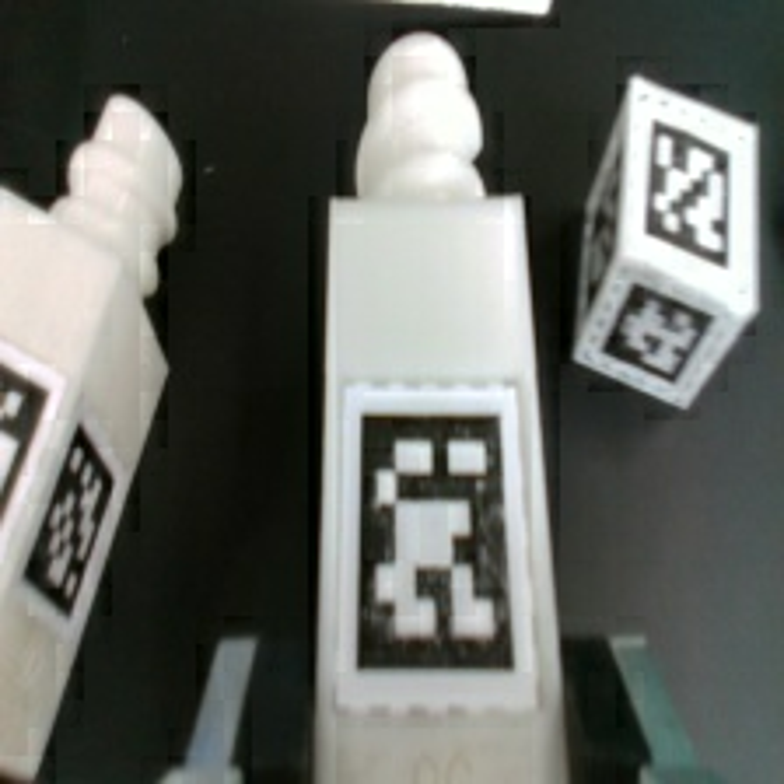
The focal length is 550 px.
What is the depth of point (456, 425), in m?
0.08
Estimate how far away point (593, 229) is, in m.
0.15
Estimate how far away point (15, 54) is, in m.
0.17
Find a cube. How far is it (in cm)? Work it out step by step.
Location: (666, 239)
Opposite edges: (585, 216), (757, 276)
Size in pixels = √((757 - 585)² + (276 - 216)²) = 182 px
True size ≈ 4.4 cm
Distance from the camera = focal length × true size / size in pixels = 550 × 4.4 / 182 = 13.3 cm
